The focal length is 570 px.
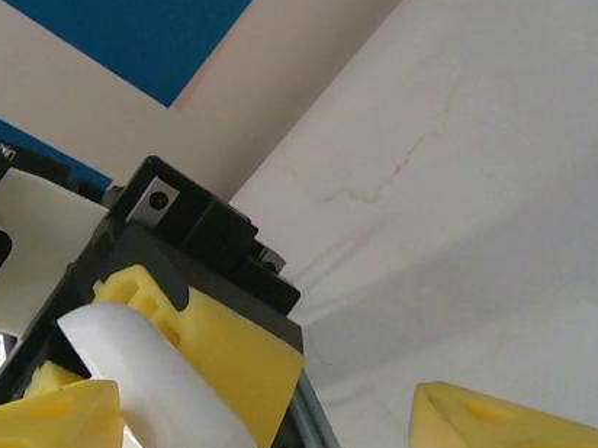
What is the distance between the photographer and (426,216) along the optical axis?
52.3cm

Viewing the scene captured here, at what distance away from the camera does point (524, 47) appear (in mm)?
526

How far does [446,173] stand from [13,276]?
42.6 centimetres

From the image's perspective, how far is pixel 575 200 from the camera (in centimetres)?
43.2

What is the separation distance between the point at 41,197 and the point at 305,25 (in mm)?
609

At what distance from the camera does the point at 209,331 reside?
12.1 cm

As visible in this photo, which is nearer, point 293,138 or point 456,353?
point 456,353

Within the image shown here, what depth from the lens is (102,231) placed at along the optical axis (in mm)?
162

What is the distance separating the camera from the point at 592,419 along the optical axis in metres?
0.365

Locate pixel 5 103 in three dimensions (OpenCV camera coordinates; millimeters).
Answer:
(-345, -141, 640)

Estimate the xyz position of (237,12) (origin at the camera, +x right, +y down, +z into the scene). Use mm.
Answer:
(-75, -257, 680)

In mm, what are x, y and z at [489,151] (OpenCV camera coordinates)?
(165, -63, 503)

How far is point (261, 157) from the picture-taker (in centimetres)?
80.6

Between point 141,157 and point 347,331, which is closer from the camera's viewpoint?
point 347,331

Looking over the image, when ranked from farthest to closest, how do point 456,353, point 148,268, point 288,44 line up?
point 288,44 > point 456,353 > point 148,268

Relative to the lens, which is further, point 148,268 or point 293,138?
point 293,138

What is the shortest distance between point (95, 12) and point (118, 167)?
0.202 meters

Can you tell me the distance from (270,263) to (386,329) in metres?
0.326

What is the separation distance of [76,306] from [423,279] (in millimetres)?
380

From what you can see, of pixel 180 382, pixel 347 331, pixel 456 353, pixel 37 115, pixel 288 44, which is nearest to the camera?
pixel 180 382

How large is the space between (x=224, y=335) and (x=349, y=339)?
41.4cm

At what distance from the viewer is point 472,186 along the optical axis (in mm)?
501

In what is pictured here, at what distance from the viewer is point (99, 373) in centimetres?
10.1
